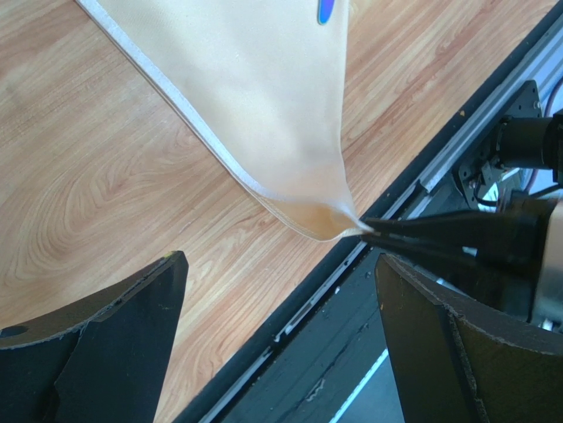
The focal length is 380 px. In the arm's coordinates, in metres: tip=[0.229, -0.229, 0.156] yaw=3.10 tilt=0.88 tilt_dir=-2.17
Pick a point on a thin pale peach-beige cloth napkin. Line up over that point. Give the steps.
Thin pale peach-beige cloth napkin: at (238, 57)
Spot straight below the gripper: (168, 211)
Offset right in the picture ≈ 0.055 m
Offset up in the picture ≈ 0.112 m
Picture right, in the arm's axes = (cos(yaw), sin(yaw)) = (cos(3.10), sin(3.10)) = (-0.999, 0.042)
Picture up, in the arm's axes = (-sin(yaw), cos(yaw)) = (-0.042, -0.999)
Move = offset right × picture right + offset up × picture up = 0.055 × (-0.999, 0.042) + 0.112 × (-0.042, -0.999) = (-0.060, -0.110) m
New position = tip + move = (0.229, -0.229) + (-0.060, -0.110) = (0.169, -0.339) m
Length of the move = √((-0.060)² + (-0.110)²) = 0.125 m
Lined up to begin with (within 0.02 m)? 0.125 ≥ 0.02, so no
